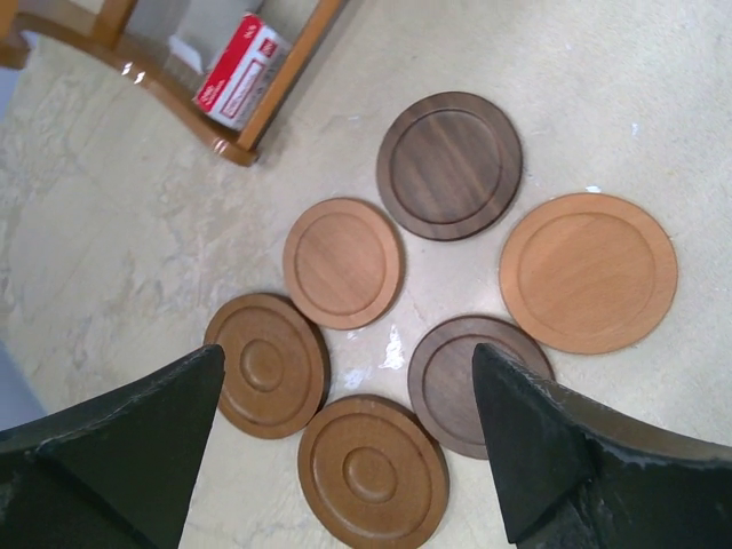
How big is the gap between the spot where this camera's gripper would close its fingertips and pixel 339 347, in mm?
169

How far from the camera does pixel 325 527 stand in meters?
0.316

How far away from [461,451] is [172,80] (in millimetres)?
334

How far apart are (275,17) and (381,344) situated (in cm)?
24.4

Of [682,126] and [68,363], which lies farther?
[68,363]

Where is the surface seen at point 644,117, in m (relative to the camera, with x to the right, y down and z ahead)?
(0.145, -0.086, 0.234)

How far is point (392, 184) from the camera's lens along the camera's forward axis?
0.285m

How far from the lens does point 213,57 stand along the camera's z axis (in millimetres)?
320

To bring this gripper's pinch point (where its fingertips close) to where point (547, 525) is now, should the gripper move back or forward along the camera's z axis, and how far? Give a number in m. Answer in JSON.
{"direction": "back", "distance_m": 0.061}

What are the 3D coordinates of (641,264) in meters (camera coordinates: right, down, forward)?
(0.143, -0.007, 0.234)

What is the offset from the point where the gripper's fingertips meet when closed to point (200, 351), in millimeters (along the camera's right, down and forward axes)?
(-43, -3, -16)

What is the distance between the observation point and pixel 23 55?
0.688 ft

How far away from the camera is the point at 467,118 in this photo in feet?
0.867

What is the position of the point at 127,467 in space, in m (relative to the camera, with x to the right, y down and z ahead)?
(-0.049, 0.038, 0.088)

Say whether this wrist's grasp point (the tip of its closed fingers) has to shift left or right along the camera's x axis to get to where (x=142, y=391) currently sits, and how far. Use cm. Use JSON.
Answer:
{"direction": "left", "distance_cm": 4.3}

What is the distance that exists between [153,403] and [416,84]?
0.249m

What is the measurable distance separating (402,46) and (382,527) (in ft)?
1.047

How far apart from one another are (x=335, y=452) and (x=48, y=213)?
36.6 centimetres

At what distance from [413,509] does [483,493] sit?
0.047 meters

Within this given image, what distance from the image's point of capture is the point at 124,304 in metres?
0.398

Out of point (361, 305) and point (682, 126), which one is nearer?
point (682, 126)

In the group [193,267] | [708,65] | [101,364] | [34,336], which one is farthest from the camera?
[34,336]

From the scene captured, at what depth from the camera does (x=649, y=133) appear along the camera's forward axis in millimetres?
234

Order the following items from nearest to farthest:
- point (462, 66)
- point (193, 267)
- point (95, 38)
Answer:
point (462, 66)
point (95, 38)
point (193, 267)

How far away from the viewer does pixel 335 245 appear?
30.3cm

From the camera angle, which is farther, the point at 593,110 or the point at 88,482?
the point at 593,110

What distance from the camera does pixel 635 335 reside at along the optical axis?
0.237m
